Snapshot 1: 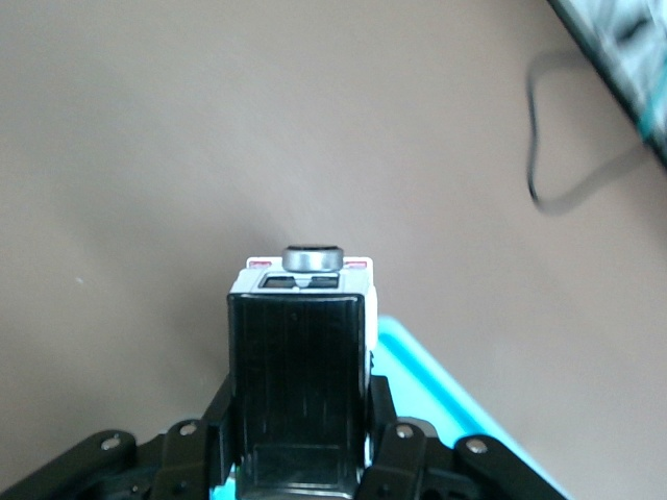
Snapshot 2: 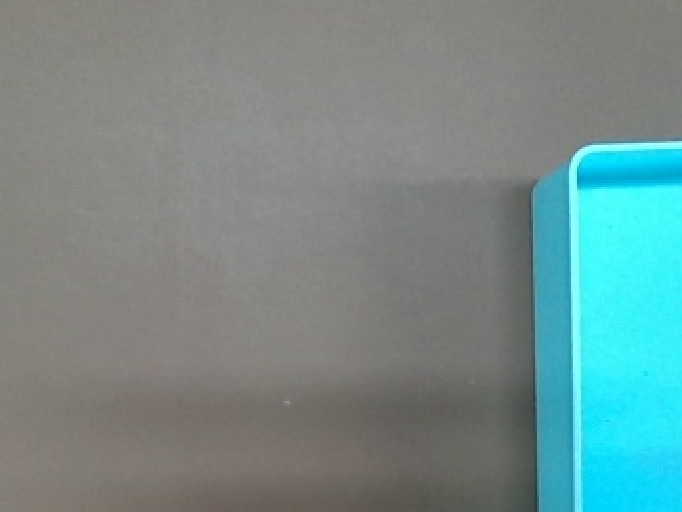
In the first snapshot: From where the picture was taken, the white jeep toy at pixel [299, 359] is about 13 cm away.
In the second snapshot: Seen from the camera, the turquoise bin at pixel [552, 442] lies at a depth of 50 cm.
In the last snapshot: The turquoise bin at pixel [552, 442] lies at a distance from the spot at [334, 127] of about 24 cm.
